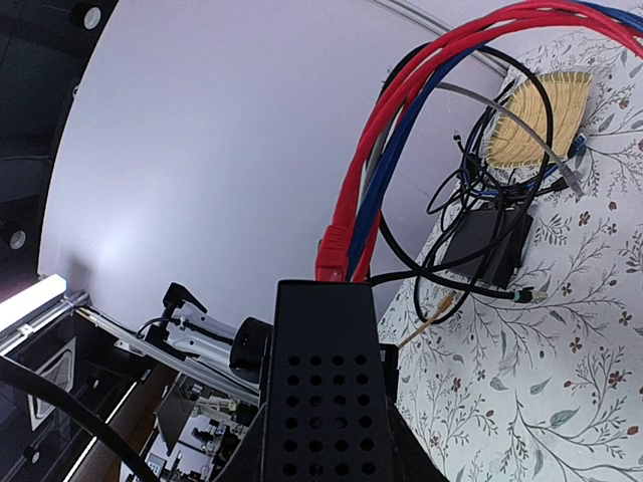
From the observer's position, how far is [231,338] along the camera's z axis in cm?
39.4

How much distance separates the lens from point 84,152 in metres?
0.705

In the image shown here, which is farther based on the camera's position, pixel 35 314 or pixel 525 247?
pixel 35 314

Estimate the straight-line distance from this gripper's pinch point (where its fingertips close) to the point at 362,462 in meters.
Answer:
0.033

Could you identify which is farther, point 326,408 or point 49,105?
point 49,105

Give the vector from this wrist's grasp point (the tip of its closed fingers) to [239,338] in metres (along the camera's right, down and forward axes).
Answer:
(-0.083, 0.045, 0.225)

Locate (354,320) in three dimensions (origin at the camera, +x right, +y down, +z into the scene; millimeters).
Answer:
(8, 22, 89)

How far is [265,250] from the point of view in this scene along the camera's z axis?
0.772 metres

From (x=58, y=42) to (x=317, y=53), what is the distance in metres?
2.897

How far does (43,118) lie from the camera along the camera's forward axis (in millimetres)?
2185

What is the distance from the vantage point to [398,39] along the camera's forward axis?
0.657 m

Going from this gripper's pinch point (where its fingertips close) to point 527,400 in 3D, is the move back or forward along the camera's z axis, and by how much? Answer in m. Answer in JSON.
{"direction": "forward", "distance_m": 0.169}

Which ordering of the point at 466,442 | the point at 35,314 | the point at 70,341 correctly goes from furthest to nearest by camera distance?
the point at 70,341, the point at 35,314, the point at 466,442

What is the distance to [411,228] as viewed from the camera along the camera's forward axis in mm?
751

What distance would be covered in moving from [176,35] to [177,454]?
147.38 inches

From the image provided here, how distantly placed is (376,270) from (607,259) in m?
0.566

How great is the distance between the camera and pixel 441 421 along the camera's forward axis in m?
0.370

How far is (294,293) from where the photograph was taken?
0.312 feet

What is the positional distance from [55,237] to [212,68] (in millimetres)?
636

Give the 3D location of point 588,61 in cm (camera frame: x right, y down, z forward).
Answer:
(38.1, -25.6, 34.3)

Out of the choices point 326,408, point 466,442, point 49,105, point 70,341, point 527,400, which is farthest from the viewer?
point 70,341

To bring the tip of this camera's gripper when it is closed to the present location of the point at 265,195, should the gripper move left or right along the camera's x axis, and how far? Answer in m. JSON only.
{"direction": "left", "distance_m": 0.127}

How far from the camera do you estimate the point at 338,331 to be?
0.087m

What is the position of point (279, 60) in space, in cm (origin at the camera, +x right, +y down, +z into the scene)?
(-9.4, -38.6, 66.8)

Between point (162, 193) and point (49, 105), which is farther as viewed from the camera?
point (49, 105)

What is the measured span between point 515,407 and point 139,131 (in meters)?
0.863

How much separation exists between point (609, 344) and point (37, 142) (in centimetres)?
346.7
